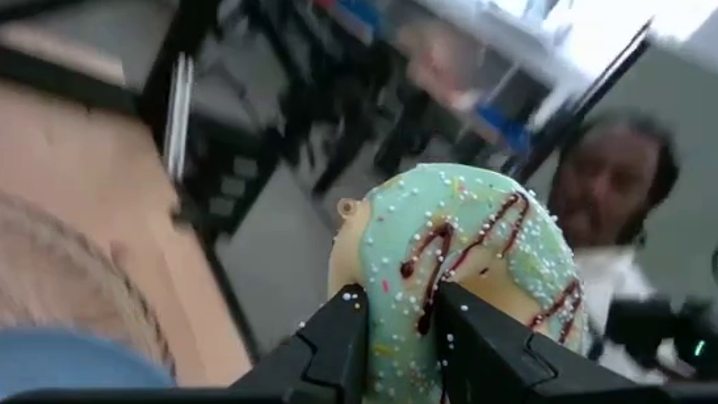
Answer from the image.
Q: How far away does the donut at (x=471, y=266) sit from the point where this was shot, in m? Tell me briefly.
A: Roughly 0.105 m.
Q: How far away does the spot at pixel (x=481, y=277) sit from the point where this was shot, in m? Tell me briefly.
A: Roughly 0.107 m.
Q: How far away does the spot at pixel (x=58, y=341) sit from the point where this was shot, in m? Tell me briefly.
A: Roughly 0.245 m.
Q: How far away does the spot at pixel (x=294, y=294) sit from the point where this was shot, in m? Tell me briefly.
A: Roughly 0.489 m.
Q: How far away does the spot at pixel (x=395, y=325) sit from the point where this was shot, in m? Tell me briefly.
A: Roughly 0.091 m.
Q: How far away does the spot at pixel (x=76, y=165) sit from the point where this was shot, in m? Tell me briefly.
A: Roughly 0.429 m.
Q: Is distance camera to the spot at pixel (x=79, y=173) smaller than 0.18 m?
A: No.
